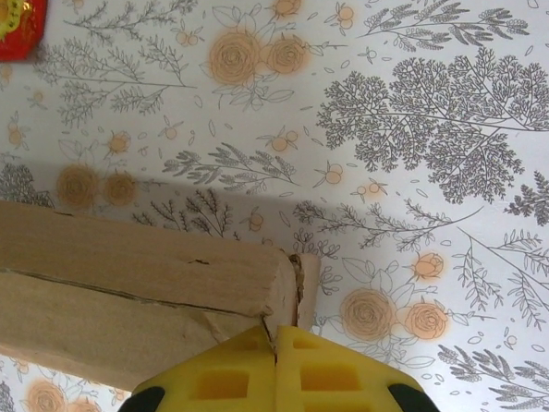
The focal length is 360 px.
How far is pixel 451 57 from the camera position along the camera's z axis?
25.3cm

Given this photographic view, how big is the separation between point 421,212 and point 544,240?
0.081 metres

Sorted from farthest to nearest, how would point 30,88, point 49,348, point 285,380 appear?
point 30,88, point 49,348, point 285,380

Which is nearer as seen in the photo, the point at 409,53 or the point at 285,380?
the point at 285,380

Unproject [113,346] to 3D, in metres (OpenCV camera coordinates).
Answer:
(-0.041, 0.035, 0.089)

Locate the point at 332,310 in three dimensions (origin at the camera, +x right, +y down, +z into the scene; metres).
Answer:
(0.043, 0.078, 0.269)

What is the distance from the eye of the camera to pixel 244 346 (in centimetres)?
7.8

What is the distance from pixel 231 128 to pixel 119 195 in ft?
0.363

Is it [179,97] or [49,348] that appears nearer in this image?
[49,348]

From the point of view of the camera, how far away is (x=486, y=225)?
250 millimetres

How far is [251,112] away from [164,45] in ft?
0.306

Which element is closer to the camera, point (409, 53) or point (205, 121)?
point (409, 53)

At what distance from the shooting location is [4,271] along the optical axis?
0.303ft

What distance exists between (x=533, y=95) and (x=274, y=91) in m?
0.179

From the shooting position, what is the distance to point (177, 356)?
8.2cm

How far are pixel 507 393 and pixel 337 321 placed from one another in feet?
0.407

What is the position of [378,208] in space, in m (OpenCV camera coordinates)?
(0.075, 0.002, 0.263)

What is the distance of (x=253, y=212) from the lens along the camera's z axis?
280 mm

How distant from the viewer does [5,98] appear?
0.321m

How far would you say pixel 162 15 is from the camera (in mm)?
292

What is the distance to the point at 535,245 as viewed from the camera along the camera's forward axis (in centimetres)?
24.4

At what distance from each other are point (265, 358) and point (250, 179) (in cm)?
21.4

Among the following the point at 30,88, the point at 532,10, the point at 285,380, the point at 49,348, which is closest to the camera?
the point at 285,380
